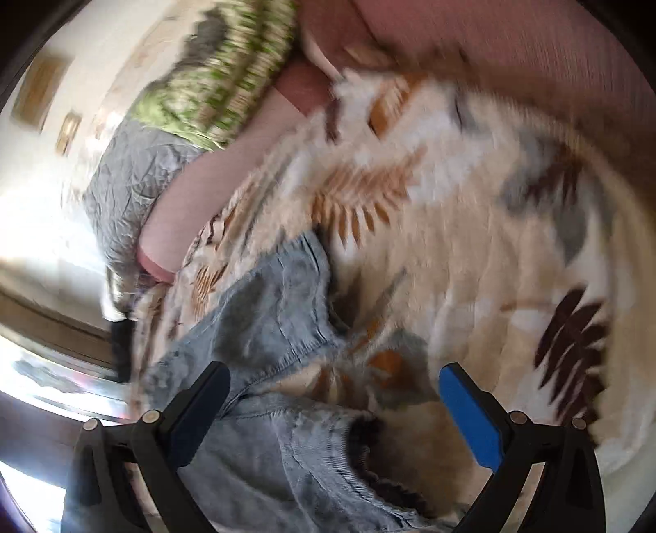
- Which is at a greater distance from the camera, point x=283, y=175 or point x=301, y=382?
= point x=283, y=175
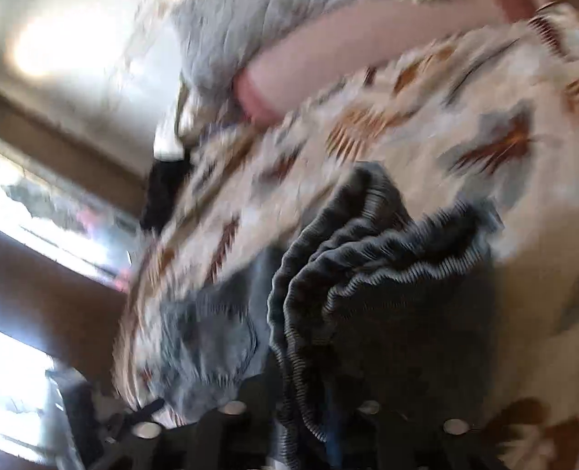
- Which is at a greater distance from the camera, point x=496, y=426 or point x=425, y=378?
= point x=425, y=378
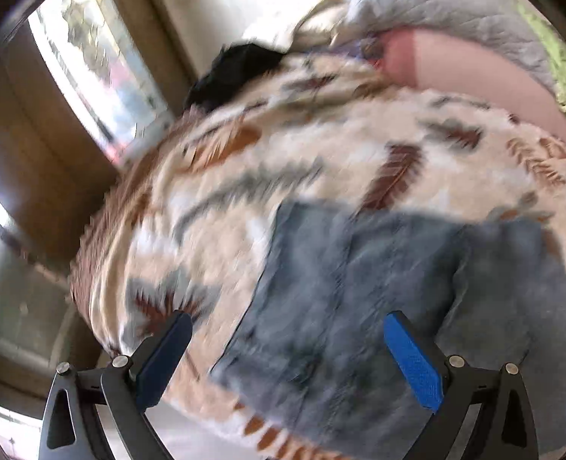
- Which is at a greater distance from the camera, point x=240, y=138 or point x=437, y=241?
= point x=240, y=138
